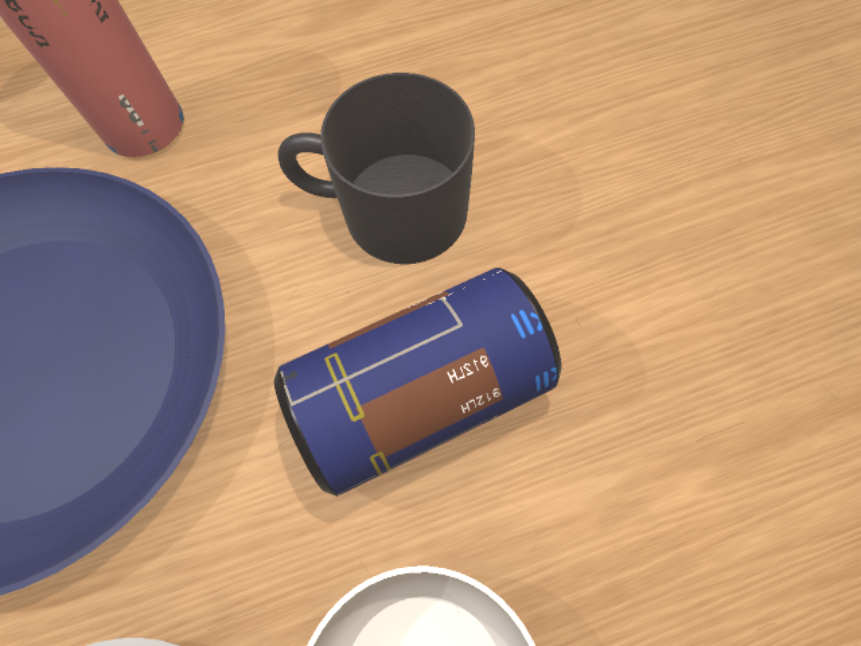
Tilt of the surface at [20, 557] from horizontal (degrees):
32°
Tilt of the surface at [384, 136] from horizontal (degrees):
89°
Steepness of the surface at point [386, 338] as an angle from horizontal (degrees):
26°
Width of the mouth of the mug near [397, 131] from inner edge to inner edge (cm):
7 cm
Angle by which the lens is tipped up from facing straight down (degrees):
22°
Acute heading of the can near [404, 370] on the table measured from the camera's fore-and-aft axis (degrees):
67°
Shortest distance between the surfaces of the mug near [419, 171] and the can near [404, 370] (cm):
4 cm
